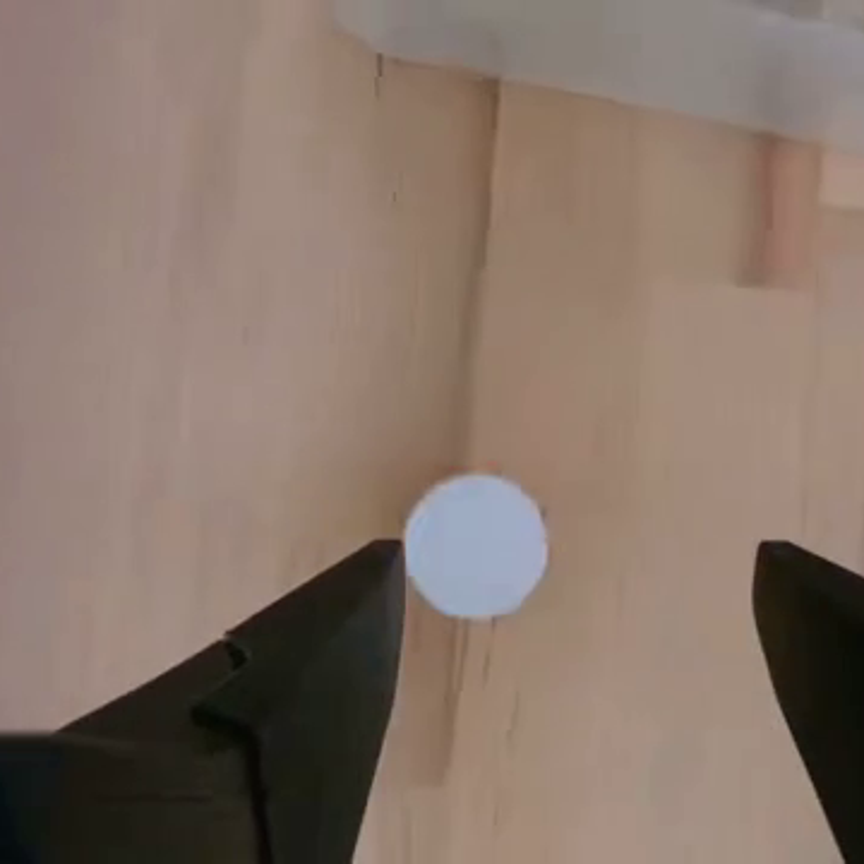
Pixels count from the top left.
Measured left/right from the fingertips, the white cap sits 1.8 centimetres left.
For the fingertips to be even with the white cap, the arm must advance 3.3 centimetres.
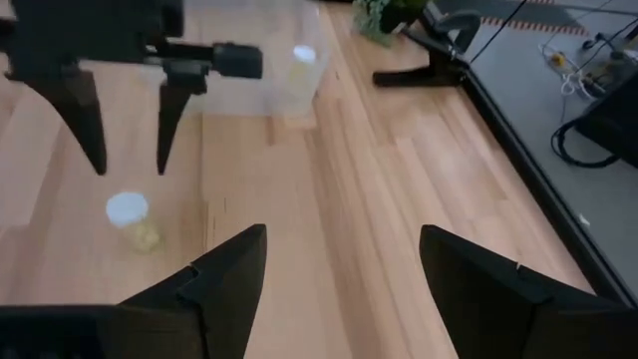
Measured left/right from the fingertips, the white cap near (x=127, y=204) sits 14.9 centimetres left.
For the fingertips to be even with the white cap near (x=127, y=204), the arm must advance 11.7 centimetres.
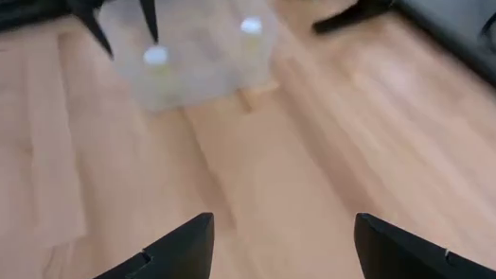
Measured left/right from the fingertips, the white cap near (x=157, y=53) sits 13.1 centimetres left.
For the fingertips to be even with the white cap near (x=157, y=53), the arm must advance 29.0 centimetres.
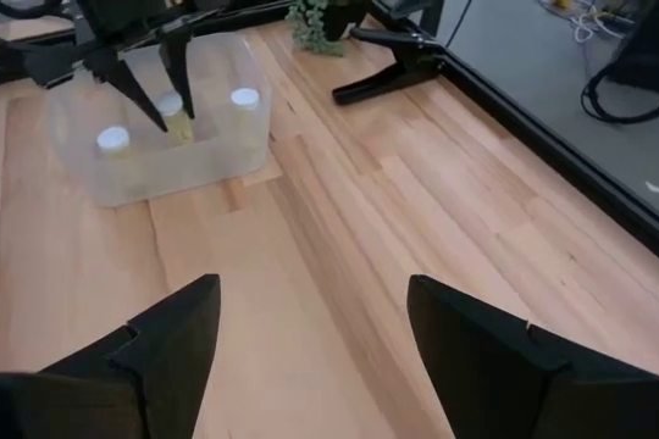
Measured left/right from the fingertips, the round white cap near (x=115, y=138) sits 15.6 centimetres left.
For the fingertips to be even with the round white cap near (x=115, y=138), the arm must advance 25.2 centimetres.
